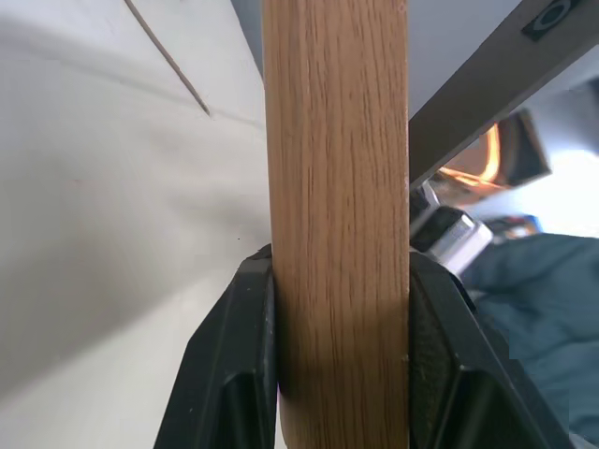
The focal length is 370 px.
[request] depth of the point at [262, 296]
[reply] About 2.8 inches.
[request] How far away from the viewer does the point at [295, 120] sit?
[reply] About 2.9 inches.
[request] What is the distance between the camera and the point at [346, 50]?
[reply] About 2.8 inches.
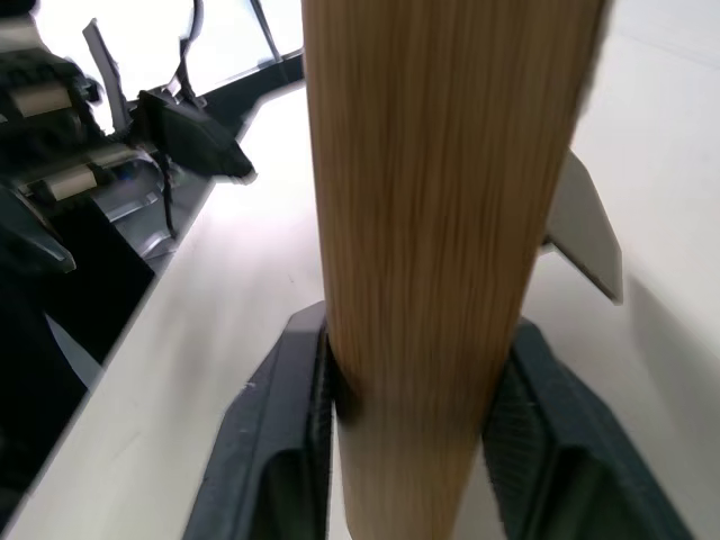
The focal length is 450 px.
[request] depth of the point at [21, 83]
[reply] About 6.3 inches.
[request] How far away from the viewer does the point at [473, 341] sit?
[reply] About 2.5 inches.
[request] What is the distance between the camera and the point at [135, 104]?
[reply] About 7.2 inches.
